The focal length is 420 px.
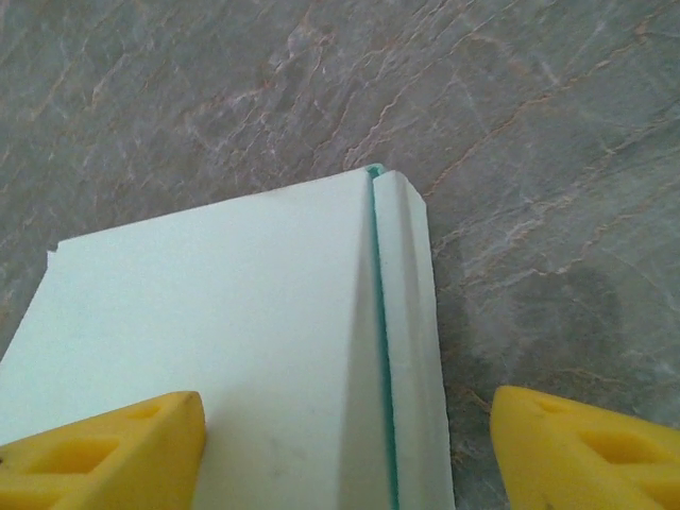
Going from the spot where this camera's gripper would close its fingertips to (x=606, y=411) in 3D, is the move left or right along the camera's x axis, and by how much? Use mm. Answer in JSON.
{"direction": "right", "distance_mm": 48}

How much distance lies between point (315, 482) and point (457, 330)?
70 millimetres

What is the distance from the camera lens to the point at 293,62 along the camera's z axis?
181 mm

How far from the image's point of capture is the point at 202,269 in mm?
129

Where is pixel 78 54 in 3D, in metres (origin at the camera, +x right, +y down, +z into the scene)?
(-0.168, -0.124, 0.259)

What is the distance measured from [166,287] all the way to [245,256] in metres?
0.030

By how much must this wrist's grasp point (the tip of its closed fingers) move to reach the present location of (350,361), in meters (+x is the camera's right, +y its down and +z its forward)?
(0.001, -0.010, 0.002)

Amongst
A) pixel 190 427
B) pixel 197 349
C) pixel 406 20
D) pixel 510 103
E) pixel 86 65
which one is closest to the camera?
pixel 190 427

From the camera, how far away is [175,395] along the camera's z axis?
0.085m

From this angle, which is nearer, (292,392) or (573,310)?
(292,392)

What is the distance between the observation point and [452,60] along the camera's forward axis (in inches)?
5.85

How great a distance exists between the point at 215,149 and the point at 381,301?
0.129m

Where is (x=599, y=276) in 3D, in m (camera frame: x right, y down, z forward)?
(0.075, 0.007, 0.120)

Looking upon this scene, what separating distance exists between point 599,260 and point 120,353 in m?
0.147

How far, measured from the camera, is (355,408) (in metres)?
0.093

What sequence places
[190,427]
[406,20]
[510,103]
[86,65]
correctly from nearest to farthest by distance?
[190,427] → [510,103] → [406,20] → [86,65]

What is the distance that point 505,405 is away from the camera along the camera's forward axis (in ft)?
0.283

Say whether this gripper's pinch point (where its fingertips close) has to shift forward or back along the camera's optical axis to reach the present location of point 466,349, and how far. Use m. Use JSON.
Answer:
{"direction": "forward", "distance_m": 0.041}

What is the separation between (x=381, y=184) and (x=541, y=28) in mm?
80

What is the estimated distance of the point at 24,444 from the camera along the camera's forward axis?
0.223 ft

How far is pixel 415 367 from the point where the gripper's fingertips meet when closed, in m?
0.021

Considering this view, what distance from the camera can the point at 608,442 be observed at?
72mm

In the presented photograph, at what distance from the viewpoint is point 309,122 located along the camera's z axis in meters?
0.173

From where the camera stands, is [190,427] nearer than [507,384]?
Yes

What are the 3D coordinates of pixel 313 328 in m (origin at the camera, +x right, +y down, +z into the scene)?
(-0.007, 0.019, 0.103)

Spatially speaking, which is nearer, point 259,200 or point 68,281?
point 259,200

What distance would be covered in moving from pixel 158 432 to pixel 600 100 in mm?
146
